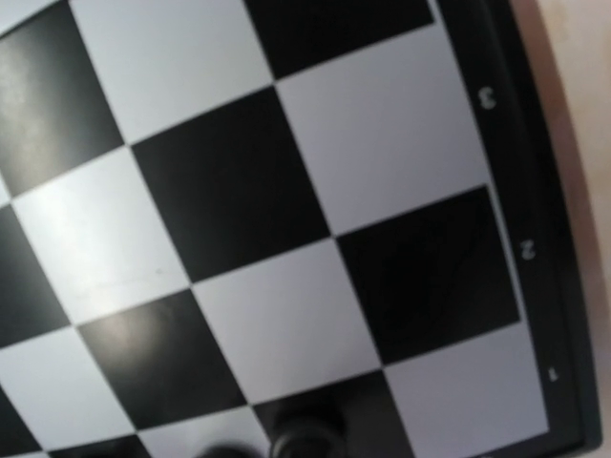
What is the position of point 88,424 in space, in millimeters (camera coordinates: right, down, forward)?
(-54, 50, 114)

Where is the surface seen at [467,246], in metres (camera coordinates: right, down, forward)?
(0.033, 0.003, 0.094)

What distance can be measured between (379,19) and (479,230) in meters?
0.045

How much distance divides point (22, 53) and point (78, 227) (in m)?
0.038

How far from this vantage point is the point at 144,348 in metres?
0.106

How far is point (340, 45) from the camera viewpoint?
0.279 feet

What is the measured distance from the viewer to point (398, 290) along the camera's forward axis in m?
0.098

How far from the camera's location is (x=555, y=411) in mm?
104

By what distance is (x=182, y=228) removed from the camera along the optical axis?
97 mm

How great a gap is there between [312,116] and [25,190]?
0.208ft

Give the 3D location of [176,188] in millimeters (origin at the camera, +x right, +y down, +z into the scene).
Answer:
(-25, -8, 95)

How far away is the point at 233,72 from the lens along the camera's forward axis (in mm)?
88

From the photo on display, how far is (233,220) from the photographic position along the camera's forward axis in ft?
0.314

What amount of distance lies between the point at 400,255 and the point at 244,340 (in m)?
0.038

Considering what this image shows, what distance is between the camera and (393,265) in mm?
96

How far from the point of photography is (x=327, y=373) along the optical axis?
0.342 feet

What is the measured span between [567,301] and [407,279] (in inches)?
1.43

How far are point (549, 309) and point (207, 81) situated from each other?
0.084 meters
